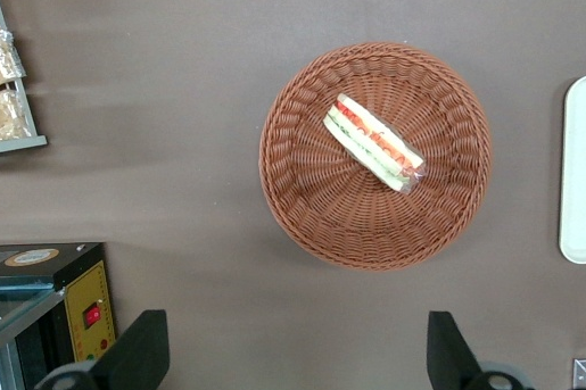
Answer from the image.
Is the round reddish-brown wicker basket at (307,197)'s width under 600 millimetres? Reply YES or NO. YES
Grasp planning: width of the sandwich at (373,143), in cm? Approximately 5.2 centimetres
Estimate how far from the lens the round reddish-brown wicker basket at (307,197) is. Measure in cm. Approximately 61.2 centimetres
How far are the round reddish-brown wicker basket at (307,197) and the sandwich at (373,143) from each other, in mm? Approximately 146 millimetres
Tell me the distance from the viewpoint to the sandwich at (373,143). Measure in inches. Approximately 20.2 inches
